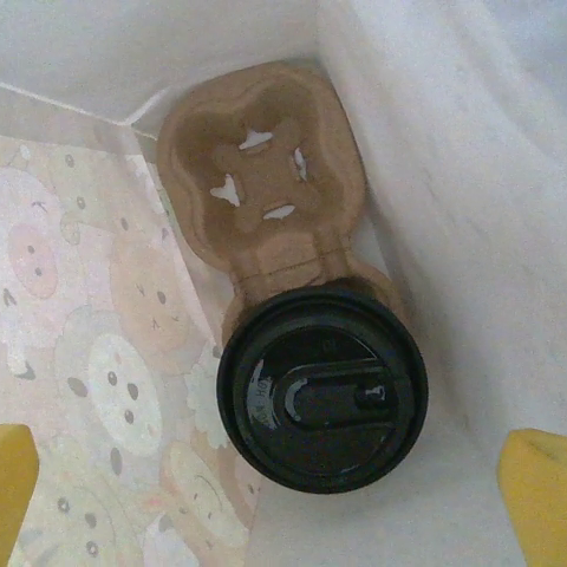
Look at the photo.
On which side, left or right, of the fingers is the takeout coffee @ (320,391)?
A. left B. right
B. right
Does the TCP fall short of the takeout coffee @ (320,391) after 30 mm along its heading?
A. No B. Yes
B. Yes
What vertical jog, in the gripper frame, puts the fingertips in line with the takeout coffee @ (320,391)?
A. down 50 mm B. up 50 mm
A. down 50 mm
